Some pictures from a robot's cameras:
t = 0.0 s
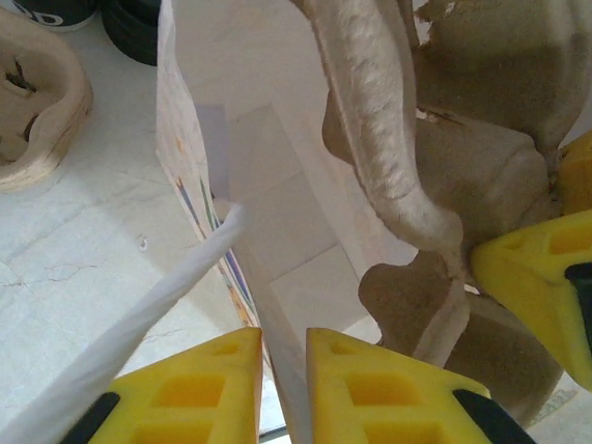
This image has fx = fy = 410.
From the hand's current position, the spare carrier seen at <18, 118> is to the left.
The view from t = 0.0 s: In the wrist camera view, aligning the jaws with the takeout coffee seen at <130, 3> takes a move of 105 mm left and 70 mm up.
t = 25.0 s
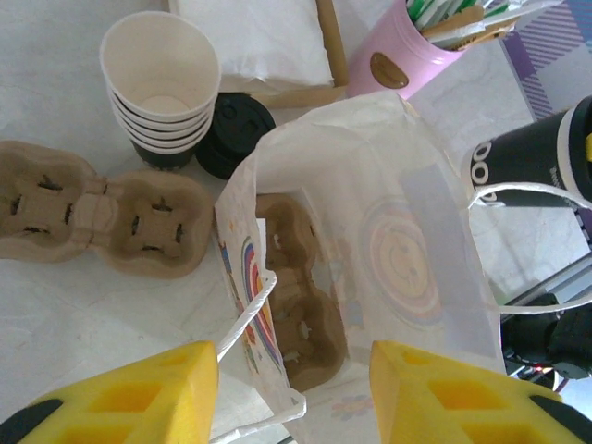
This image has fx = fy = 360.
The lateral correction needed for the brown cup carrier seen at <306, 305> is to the right.
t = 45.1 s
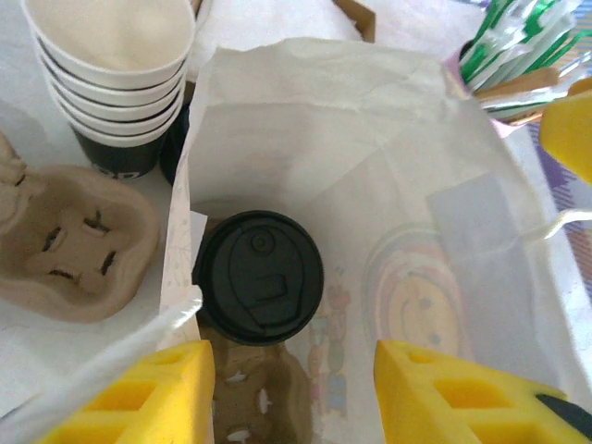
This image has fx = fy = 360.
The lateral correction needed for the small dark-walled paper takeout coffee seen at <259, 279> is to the left.
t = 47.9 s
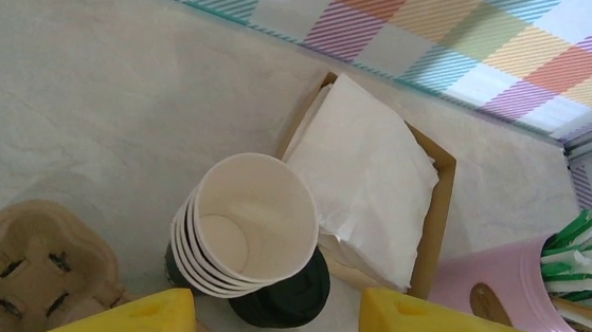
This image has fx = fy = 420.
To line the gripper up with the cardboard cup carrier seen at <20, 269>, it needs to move 203 mm left.
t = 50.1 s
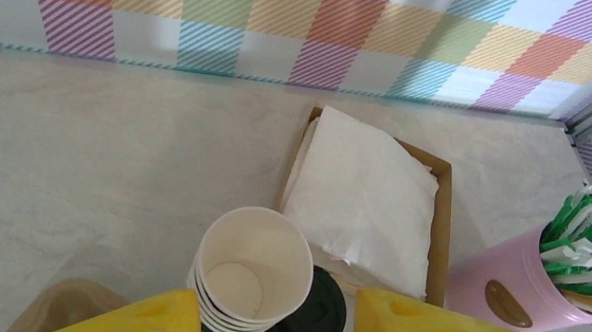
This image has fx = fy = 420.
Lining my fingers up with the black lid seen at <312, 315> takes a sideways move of 38 mm right.
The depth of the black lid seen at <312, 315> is 410 mm.
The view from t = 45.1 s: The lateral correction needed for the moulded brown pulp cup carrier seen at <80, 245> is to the left.
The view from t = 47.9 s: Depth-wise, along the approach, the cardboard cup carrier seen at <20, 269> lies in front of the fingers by 188 mm.
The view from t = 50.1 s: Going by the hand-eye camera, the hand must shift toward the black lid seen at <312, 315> down.
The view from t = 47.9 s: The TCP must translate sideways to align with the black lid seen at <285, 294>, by 10 mm right.
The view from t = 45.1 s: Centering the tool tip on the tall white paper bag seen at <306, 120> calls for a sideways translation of 7 mm right.
